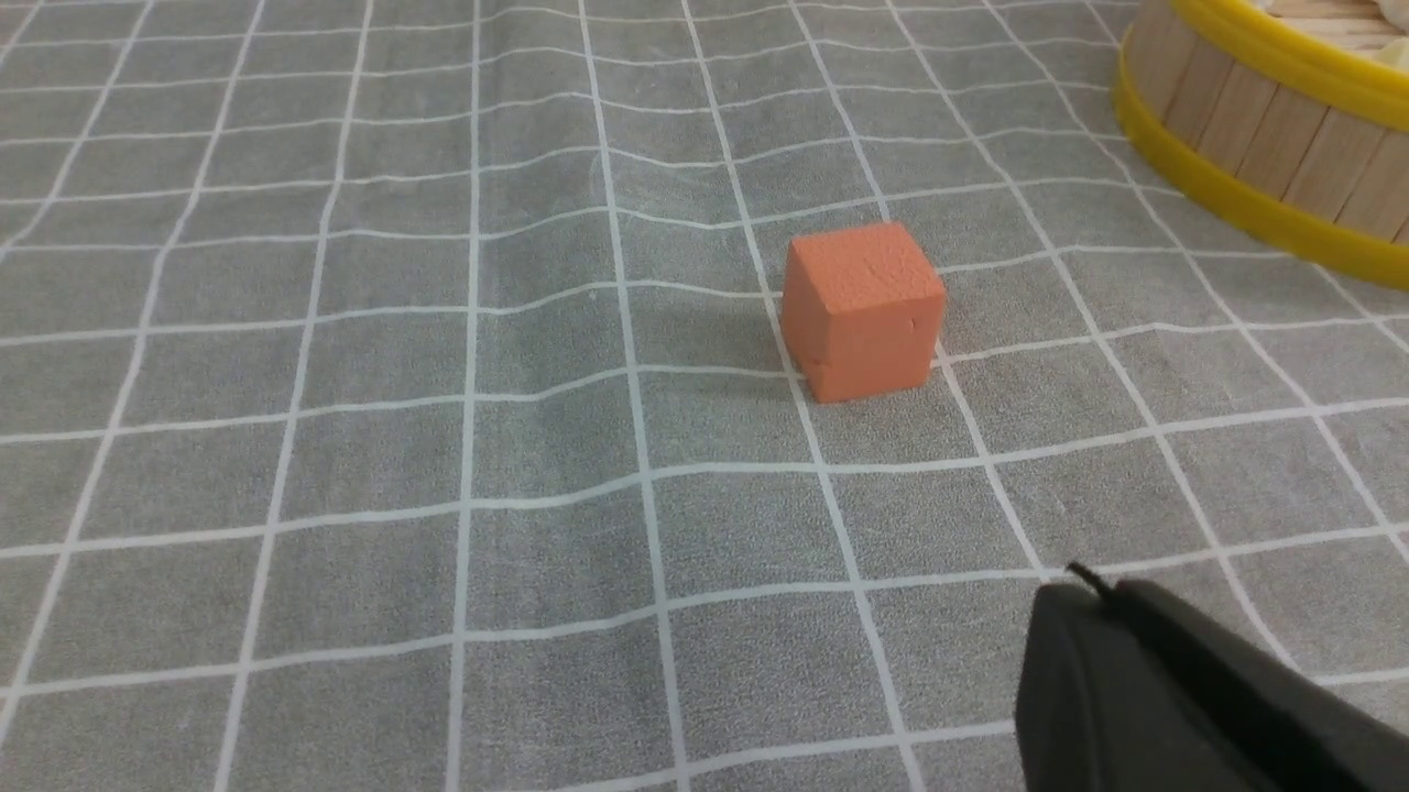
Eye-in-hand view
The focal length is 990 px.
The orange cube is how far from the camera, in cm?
27.3 cm
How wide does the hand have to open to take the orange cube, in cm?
4.9 cm
